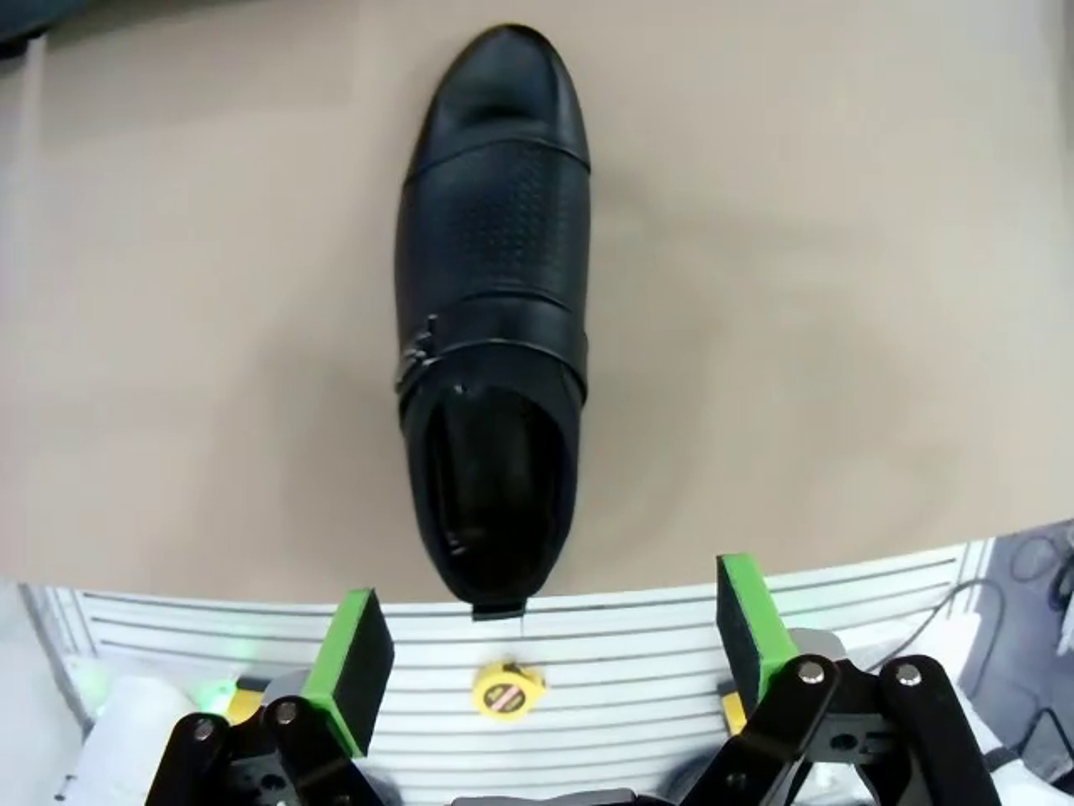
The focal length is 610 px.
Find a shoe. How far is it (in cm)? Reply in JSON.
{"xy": [494, 209], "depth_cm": 25.2}
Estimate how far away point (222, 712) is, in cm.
48.5
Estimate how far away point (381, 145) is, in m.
0.285
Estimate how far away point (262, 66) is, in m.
0.267
